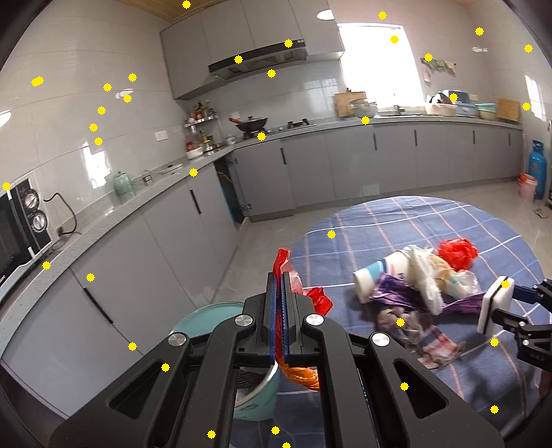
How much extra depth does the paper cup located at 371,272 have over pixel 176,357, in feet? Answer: Subtracting the depth of pixel 176,357 from that of the paper cup located at 371,272 gives 0.8ft.
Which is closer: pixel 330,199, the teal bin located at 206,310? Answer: Of the two, pixel 330,199 and the teal bin located at 206,310, the one nearest the camera is the teal bin located at 206,310.
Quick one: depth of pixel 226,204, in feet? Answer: Seen from the camera, pixel 226,204 lies at a depth of 5.0ft.
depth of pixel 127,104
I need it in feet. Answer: Pixel 127,104 appears at a camera distance of 3.8ft.
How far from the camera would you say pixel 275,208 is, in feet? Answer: In camera coordinates, pixel 275,208 has a depth of 6.6ft.
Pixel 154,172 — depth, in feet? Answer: The camera sees pixel 154,172 at a depth of 4.7ft.
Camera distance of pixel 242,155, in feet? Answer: Pixel 242,155 has a depth from the camera of 5.9ft.
